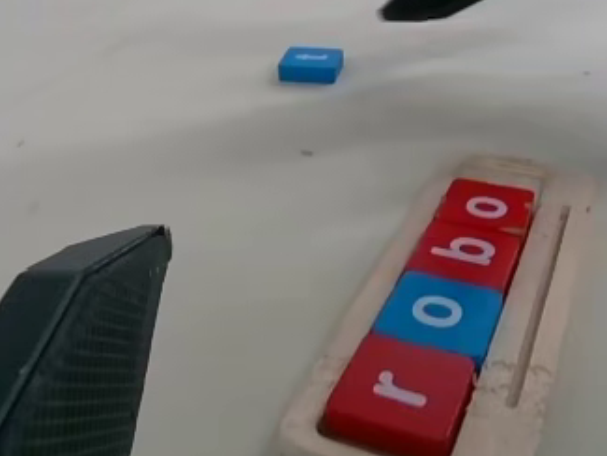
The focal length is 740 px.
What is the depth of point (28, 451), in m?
0.06
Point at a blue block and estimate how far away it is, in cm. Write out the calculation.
Location: (432, 311)
Edge pixels: (391, 295), (491, 331)
Size in the image = sqrt((491 - 391)^2 + (331 - 295)^2) = 106 px
Real size: about 2.9 cm
Distance from the camera = focal length * real size / size in the image = 740 * 2.9 / 106 = 20.2 cm
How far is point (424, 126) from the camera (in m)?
0.32
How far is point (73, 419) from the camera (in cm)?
7.0
